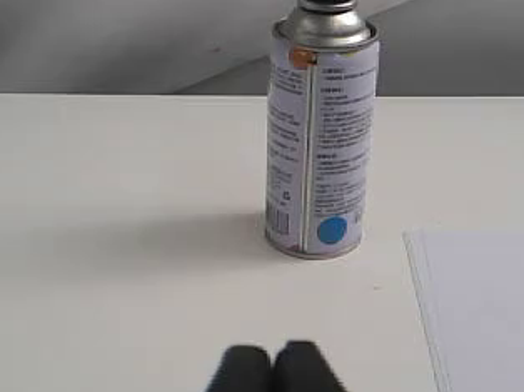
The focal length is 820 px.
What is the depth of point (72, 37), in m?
0.765
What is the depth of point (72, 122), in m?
0.648
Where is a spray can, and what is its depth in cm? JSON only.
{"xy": [324, 45], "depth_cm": 41.6}
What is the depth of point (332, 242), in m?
0.480
